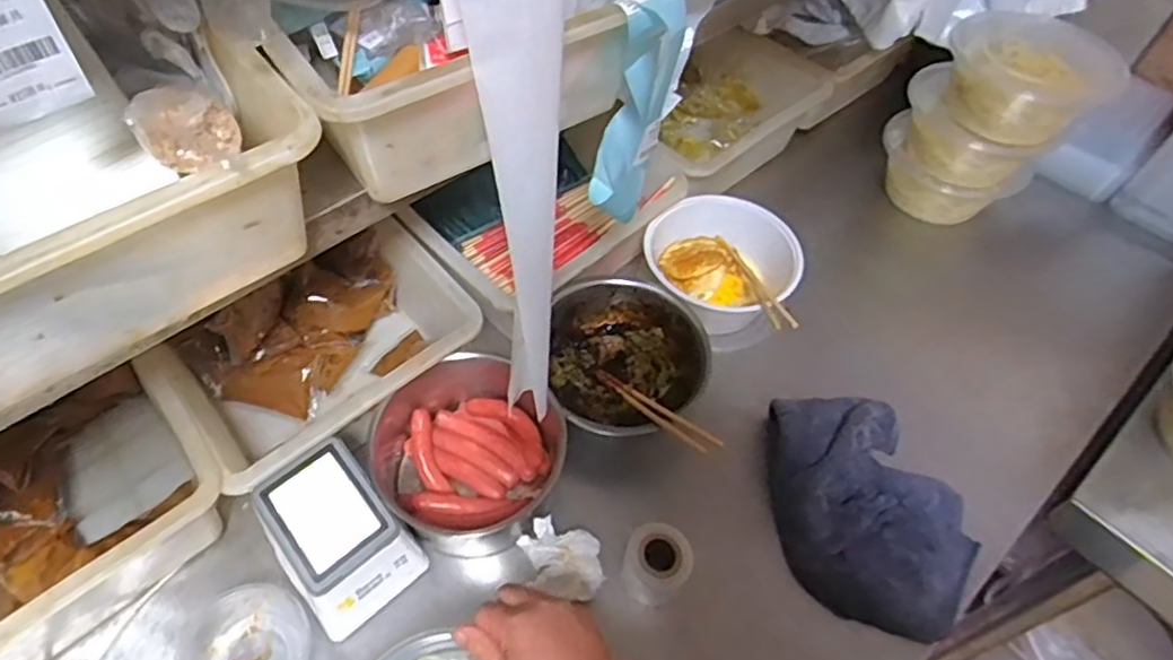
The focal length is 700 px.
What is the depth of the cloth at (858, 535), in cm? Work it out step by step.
Opposite edges: (772, 401), (950, 631)
True span ≈ 26.8 cm
Apparent span = √((950 - 772)² + (631 - 401)²) = 291 px
Distance = focal length × true span / apparent span = 700 × 26.8 / 291 = 64.5 cm
